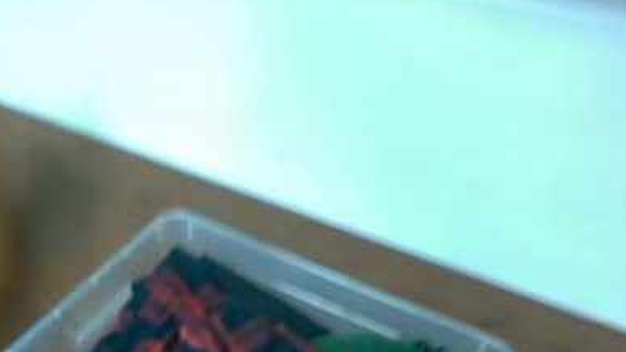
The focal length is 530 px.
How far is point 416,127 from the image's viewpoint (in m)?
0.701

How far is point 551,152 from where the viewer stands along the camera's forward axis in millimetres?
653

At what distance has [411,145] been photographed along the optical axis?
2.348ft

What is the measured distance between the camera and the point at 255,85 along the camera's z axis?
0.763 metres

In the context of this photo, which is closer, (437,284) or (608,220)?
(608,220)

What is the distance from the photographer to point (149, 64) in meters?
0.818

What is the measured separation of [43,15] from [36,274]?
1.514 ft

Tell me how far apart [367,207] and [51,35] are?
60.8 cm

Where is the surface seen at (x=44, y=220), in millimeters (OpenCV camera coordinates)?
(-402, 66, 744)

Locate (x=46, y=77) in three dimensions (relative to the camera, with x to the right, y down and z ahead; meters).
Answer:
(-0.488, -0.183, 0.927)

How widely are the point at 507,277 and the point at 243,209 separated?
39.0 centimetres

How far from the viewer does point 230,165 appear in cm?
85.1

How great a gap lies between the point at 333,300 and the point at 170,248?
0.627ft

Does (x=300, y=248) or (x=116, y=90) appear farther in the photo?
(x=116, y=90)

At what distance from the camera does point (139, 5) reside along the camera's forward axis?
0.777 meters

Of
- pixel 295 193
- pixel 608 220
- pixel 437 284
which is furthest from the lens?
pixel 295 193

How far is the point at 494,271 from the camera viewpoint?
2.475ft

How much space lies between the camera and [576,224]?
0.679 meters

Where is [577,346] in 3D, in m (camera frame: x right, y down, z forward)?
(0.324, 0.212, 0.686)

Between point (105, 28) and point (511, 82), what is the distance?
1.947 ft

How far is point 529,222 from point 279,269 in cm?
33.7

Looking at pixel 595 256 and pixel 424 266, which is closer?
pixel 595 256

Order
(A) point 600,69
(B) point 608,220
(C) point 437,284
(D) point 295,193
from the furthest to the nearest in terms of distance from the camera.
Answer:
(D) point 295,193, (C) point 437,284, (B) point 608,220, (A) point 600,69
